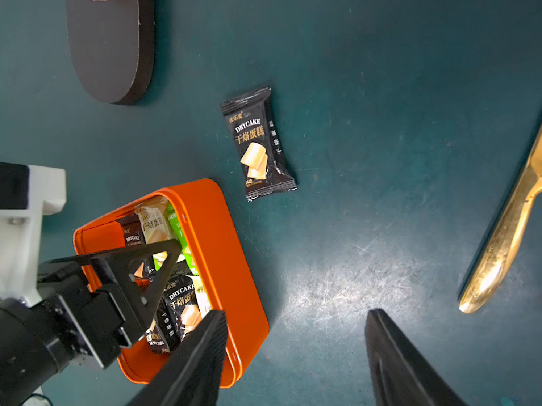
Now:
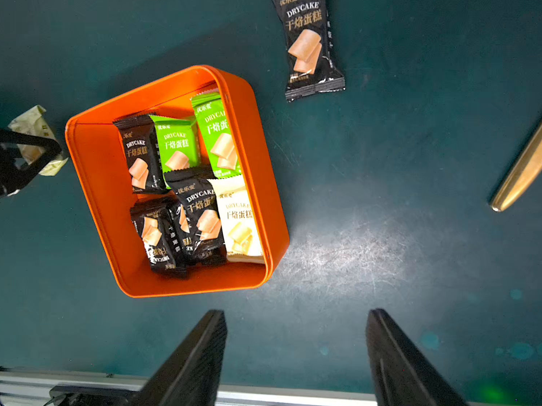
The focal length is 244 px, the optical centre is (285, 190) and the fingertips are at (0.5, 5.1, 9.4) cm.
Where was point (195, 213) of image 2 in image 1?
[178, 309]
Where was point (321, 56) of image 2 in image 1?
[269, 165]
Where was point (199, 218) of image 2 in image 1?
[181, 313]
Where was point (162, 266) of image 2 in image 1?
[159, 349]
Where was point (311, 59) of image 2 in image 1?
[260, 167]
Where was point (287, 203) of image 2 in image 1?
[263, 291]
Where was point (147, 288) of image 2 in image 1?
[149, 369]
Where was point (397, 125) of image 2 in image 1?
[351, 220]
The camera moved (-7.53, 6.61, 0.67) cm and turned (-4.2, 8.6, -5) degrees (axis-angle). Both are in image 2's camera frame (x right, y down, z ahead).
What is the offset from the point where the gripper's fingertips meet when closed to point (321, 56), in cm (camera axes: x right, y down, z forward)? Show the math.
In image 1: (269, 165)
Lens distortion: small
With the camera's turn undone = (269, 165) rotated by (4.2, -8.6, 5) degrees = (234, 143)
Disparity in x = 234 - 321 = -87 px
Pixels from centre = 234 - 285 = -51 px
Depth = (focal length * move right - pixels from centre * move ahead) / disparity = (244 * (-7.53) - (-51) * 0.67) / (-87) = (-1837.32 - (-34.17)) / (-87) = -1803.15 / (-87) = 20.7 cm
Right of the camera ~ 3.1 cm
Down from the camera ~ -10.5 cm
Offset = (right, down, depth) - fingertips = (3.1, -10.5, 20.7) - (0.5, 5.1, 9.4) = (2.6, -15.6, 11.3) cm
If I closed now, would that point be between the fingertips? no
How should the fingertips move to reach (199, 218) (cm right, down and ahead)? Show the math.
In image 1: (181, 313)
Lens distortion: small
With the camera's turn undone = (181, 313) rotated by (4.2, -8.6, 5) degrees = (128, 289)
Disparity in x = 128 - 199 = -71 px
Pixels from centre = 128 - 285 = -157 px
Depth = (focal length * move right - pixels from centre * move ahead) / disparity = (244 * (-7.53) - (-157) * 0.67) / (-71) = (-1837.32 - (-105.19)) / (-71) = -1732.13 / (-71) = 24.4 cm
Right of the camera ~ -8.7 cm
Down from the camera ~ 2.6 cm
Offset = (right, down, depth) - fingertips = (-8.7, 2.6, 24.4) - (0.5, 5.1, 9.4) = (-9.2, -2.5, 15.0) cm
If I closed now, would that point be between the fingertips? no
